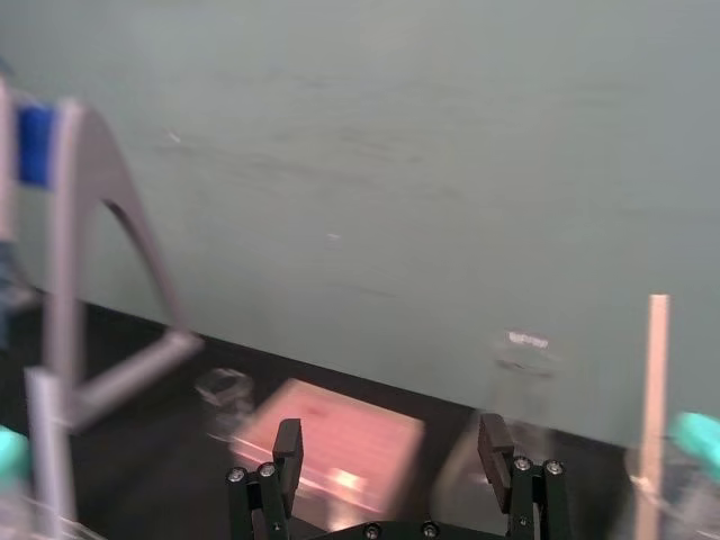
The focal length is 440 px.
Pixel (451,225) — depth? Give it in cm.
65.0 centimetres
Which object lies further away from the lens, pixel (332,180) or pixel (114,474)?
pixel (332,180)
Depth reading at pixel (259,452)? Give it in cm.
31.3 centimetres
